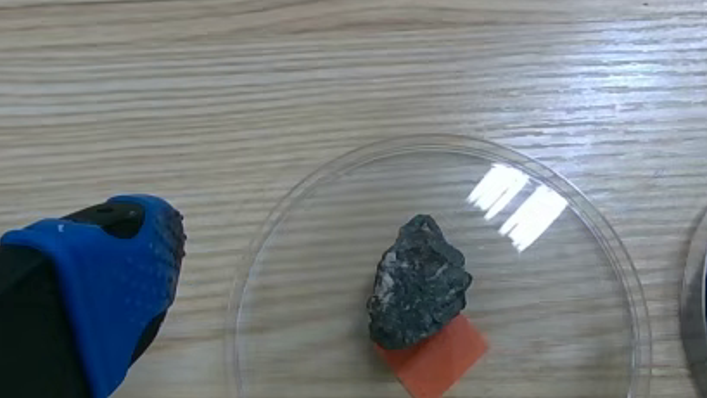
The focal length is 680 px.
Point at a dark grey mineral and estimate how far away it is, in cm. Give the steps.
Position in the image: (420, 281)
Edge pixels: (370, 320), (455, 249)
Size in the image = √((455 - 370)² + (320 - 249)²) = 111 px
Real size ≈ 2.4 cm
Distance = focal length × real size / size in the image = 680 × 2.4 / 111 = 14.7 cm
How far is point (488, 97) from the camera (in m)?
0.171
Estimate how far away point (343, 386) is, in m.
0.155
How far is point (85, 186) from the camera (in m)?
0.166
